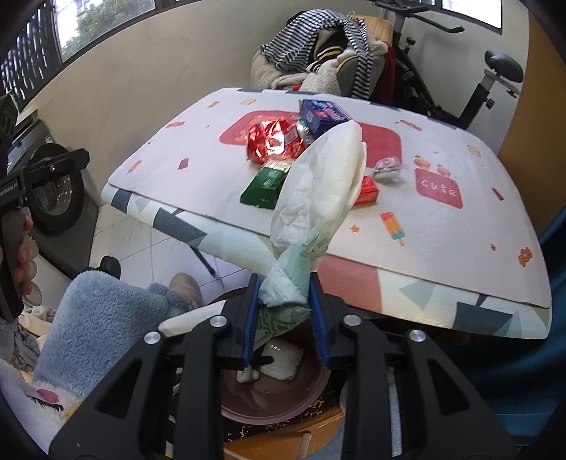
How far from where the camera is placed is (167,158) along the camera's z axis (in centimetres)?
41.6

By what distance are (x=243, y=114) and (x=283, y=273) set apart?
1.707 ft

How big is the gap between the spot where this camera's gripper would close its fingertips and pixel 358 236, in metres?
0.16

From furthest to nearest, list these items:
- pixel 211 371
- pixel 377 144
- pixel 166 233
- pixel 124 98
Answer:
pixel 124 98 > pixel 377 144 > pixel 166 233 > pixel 211 371

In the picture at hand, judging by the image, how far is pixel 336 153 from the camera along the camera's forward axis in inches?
4.85

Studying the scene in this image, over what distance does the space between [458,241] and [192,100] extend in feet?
4.28

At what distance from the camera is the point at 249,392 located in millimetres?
396

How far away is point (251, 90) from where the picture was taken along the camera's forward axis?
648mm

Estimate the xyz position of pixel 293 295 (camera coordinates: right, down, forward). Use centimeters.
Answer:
(0.5, 3.2, 9.9)

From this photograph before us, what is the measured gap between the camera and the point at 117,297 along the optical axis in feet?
0.95

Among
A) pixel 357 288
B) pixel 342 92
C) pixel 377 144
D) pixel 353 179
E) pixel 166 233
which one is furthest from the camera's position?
pixel 342 92

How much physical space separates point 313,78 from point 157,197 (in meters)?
0.73

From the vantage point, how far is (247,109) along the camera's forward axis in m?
0.53

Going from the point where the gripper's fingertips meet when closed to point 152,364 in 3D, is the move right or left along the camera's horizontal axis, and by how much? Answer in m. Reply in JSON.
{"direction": "left", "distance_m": 0.043}

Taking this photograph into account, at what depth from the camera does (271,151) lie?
333 mm

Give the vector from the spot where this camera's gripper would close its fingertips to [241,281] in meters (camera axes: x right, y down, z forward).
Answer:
(-0.154, 0.162, 0.635)

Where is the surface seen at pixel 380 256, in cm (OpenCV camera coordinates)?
(11.4, 3.4, 23.7)

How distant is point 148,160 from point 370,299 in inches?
20.46

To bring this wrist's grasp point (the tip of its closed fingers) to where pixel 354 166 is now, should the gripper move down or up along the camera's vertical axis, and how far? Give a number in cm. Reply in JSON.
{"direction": "up", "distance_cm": 7.2}

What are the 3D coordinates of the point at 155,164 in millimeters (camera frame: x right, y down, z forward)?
(-282, -139, 409)

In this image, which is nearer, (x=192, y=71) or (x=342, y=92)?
(x=342, y=92)

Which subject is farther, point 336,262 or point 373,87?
point 373,87

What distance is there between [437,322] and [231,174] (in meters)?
0.37

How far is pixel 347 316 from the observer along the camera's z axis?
79 mm

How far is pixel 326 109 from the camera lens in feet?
1.23

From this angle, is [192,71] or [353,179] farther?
[192,71]

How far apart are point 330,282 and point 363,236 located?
72 mm
